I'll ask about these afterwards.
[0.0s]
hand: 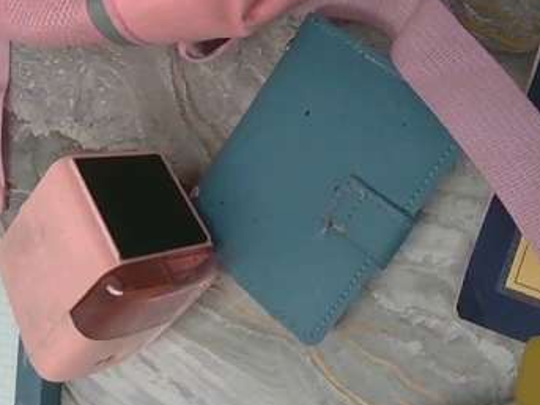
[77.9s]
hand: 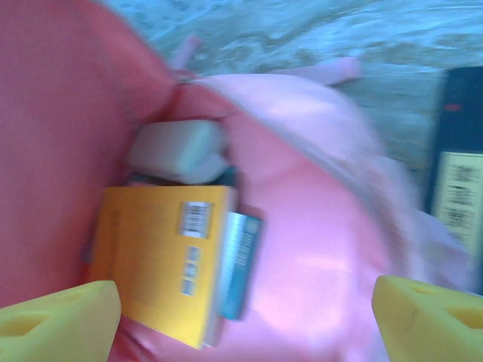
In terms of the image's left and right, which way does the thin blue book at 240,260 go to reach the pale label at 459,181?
right
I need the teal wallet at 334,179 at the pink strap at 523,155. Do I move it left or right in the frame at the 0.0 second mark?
right
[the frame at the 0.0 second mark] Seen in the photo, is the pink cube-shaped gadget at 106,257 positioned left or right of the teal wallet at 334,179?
left
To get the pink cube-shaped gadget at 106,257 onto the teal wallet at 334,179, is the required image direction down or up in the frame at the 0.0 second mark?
up
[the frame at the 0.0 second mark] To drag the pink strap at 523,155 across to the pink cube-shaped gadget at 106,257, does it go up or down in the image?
down
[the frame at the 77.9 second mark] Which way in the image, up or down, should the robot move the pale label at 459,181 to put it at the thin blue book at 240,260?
down
